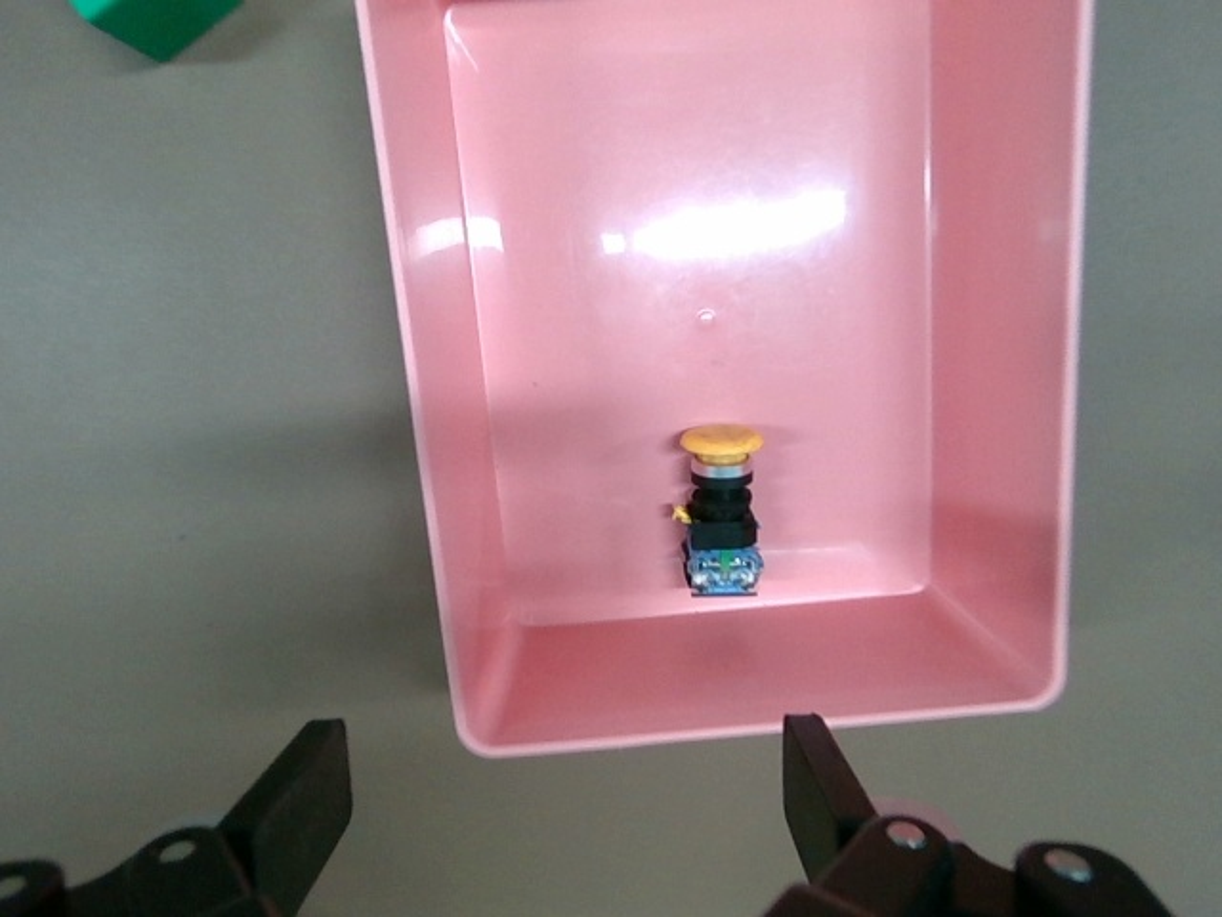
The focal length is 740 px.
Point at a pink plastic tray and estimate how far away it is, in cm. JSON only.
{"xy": [791, 218], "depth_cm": 34.5}
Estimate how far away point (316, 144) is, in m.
0.335
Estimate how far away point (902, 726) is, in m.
0.403
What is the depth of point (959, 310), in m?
0.330
